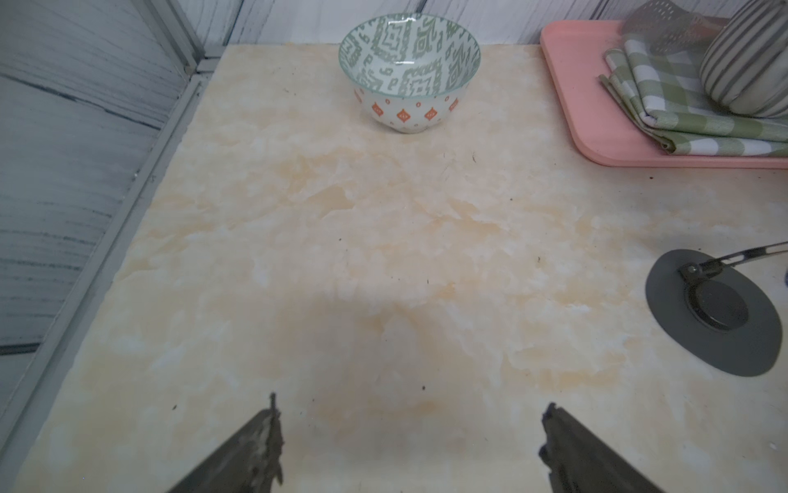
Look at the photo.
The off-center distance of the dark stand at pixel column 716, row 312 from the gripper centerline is 22.0 cm to the right.
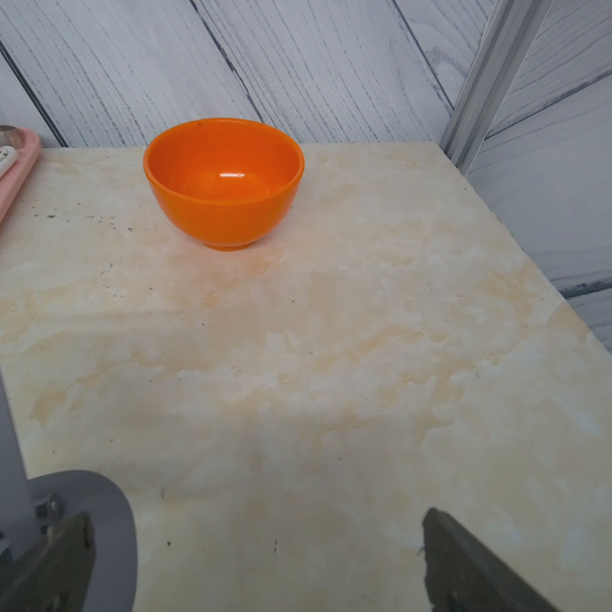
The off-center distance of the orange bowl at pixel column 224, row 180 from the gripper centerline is 3.1 cm to the left.
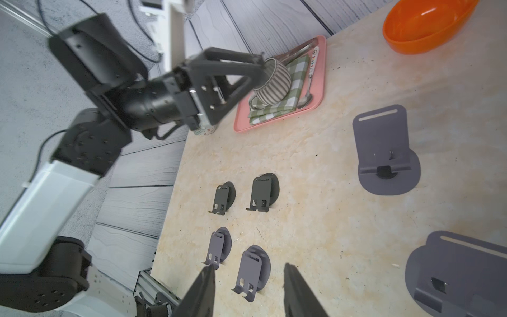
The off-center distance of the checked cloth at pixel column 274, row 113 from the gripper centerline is 6.4 cm to the right.
